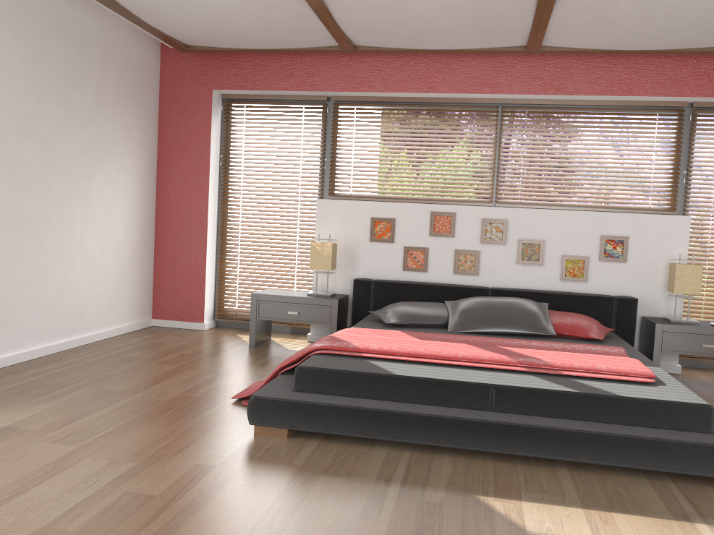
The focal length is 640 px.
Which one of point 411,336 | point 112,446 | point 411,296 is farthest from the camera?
point 411,296

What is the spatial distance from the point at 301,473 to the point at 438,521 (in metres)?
0.62

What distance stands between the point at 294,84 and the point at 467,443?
3.67 metres

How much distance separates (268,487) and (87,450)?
0.84 meters

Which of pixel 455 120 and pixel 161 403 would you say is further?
pixel 455 120

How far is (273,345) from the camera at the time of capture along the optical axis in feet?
16.9

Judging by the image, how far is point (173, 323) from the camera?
18.8ft

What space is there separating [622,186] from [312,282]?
8.70 feet

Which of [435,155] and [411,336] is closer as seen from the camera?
[411,336]

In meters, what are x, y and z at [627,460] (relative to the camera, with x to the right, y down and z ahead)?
(1.11, 0.80, 2.63)

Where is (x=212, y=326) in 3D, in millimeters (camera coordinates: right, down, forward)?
(-1313, 535, 5830)

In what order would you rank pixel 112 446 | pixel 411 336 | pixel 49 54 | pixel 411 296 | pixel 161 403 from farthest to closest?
pixel 411 296, pixel 49 54, pixel 411 336, pixel 161 403, pixel 112 446

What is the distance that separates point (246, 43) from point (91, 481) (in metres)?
3.58

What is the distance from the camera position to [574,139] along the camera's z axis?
519cm

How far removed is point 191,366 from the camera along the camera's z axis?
4.25 m

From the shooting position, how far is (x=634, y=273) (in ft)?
16.1

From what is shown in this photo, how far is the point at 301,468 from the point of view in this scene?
8.47 ft

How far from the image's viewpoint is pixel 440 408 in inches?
114

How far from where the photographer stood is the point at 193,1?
13.4 feet

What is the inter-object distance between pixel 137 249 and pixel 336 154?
1888mm

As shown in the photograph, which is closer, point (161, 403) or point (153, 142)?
point (161, 403)

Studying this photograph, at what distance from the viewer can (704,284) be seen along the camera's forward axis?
16.7 feet

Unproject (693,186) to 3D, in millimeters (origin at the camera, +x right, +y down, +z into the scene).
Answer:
(2657, -637, 5051)
